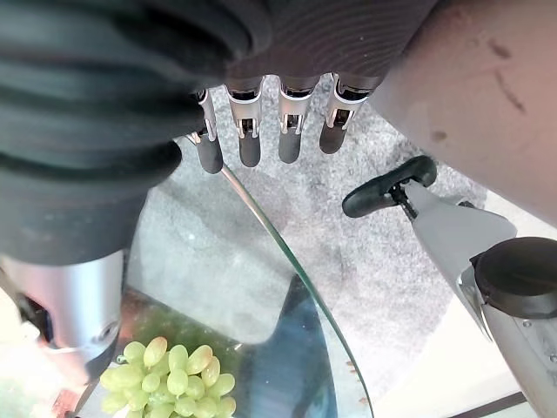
**Camera-to-spot at column 369, row 334 range? Answer in a sentence.**
It's about 90.9 cm away.

**Please compute the straight-line distance between the spot at column 188, row 39 and the spot at column 267, row 32. Tell me briefly.**
About 1.7 cm apart.

**Measure the spot at column 257, row 151 to the spot at column 386, row 99, straight line. Answer in a sentence.**
That's roughly 7.3 cm.

**Please tell me the depth of the spot at column 257, row 151 as seen from the camera. Tell me briefly.**
16.5 cm from the camera.

**Would you say the spot at column 386, row 99 or the spot at column 267, row 32 is farther from the camera? Answer in a sentence.**
The spot at column 386, row 99 lies farther out.

**Estimate the real-world distance between the spot at column 90, row 355 and the spot at column 369, row 334. Tell me briefly.**
Approximately 97.8 cm.

